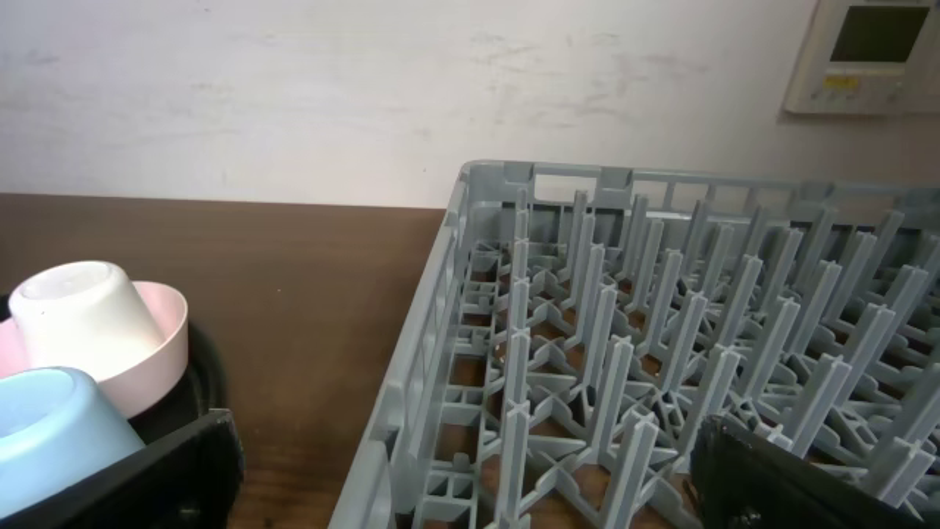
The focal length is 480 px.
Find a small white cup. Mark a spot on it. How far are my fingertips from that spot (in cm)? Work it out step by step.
Where the fingertips would meet: at (464, 437), depth ~ 9.5 cm
Small white cup: at (85, 324), depth ~ 27.7 cm
Ahead = object depth - fingertip depth = 27.7 - 9.5 = 18.2 cm
Right of the fingertips ~ -22.3 cm
Down from the fingertips ~ 0.1 cm
Distance = sqrt(ahead**2 + right**2 + down**2) = sqrt(18.2**2 + (-22.3)**2 + 0.1**2) = 28.8 cm
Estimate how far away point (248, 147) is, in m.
0.598
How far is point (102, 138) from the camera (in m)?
0.602
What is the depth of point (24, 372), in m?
0.222
